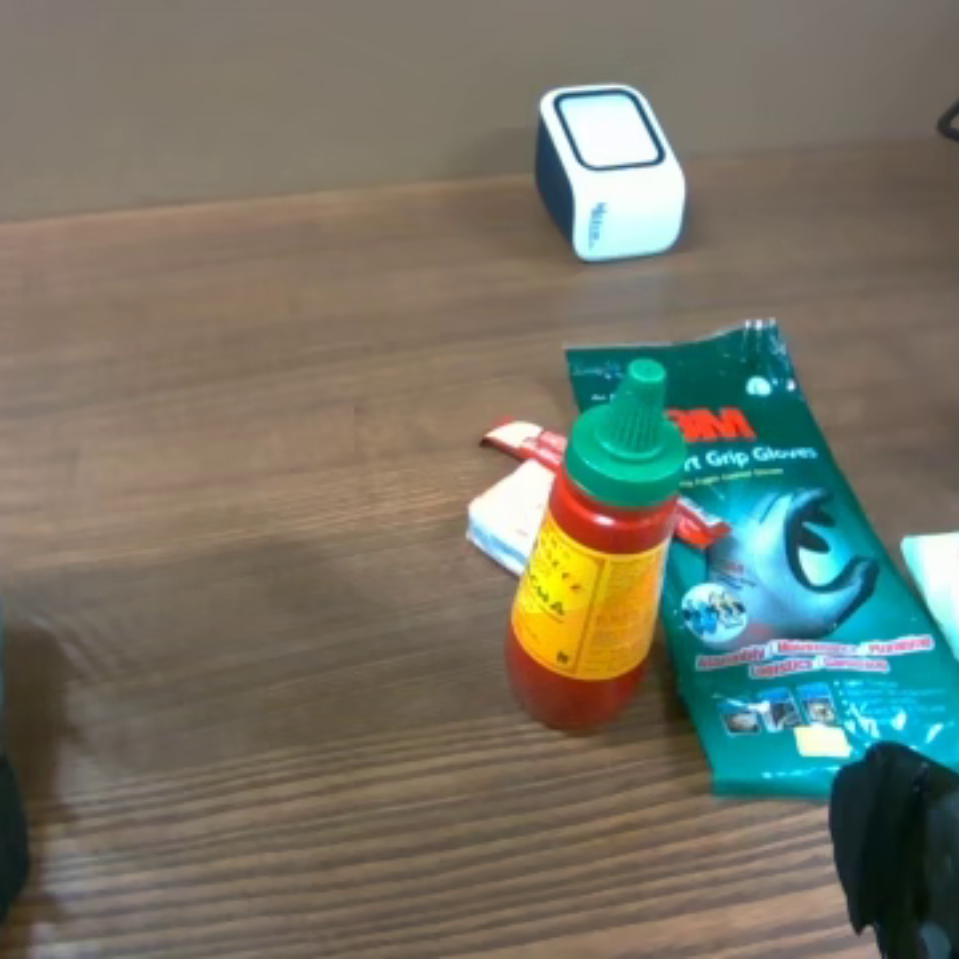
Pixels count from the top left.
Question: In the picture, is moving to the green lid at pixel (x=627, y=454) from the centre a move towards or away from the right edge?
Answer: Towards.

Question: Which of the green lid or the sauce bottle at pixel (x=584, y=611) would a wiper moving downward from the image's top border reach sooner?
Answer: The green lid.

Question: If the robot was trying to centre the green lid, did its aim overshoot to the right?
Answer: No.

